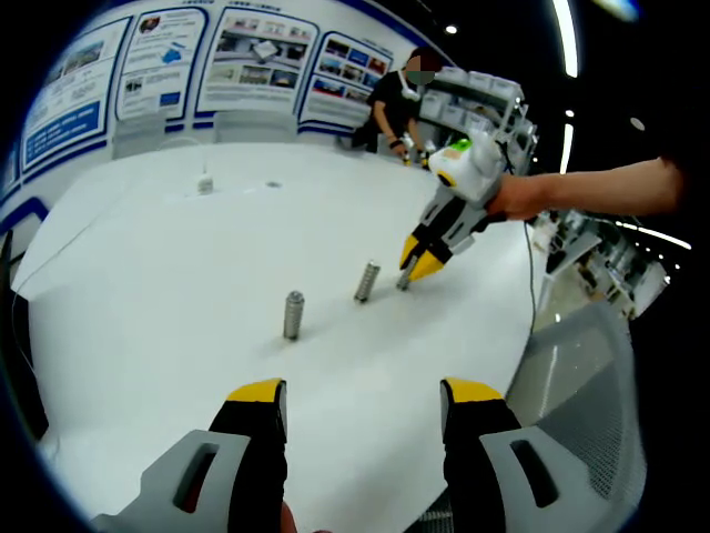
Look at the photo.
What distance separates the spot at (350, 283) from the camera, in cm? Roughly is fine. Around 31 centimeters.
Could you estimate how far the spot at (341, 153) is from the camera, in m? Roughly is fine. 1.04 meters from the camera.
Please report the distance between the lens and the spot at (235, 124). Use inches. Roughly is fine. Approximately 31 inches.
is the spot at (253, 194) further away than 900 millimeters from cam No.
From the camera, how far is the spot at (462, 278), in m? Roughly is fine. That's 0.41 meters.
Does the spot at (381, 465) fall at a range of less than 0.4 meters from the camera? Yes.
